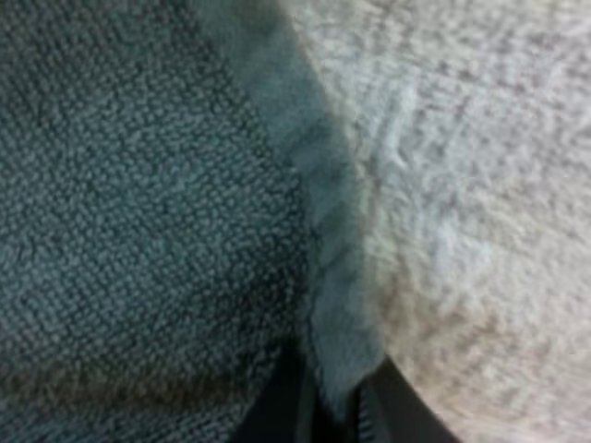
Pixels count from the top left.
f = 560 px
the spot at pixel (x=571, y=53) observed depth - 0.100m
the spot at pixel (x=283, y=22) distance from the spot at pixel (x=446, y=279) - 0.059m
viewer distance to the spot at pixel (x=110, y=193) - 0.111m
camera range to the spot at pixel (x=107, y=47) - 0.109m
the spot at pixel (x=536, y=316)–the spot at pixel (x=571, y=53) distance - 0.050m
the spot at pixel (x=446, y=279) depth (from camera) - 0.111m
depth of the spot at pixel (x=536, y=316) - 0.113m
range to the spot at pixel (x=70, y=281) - 0.113m
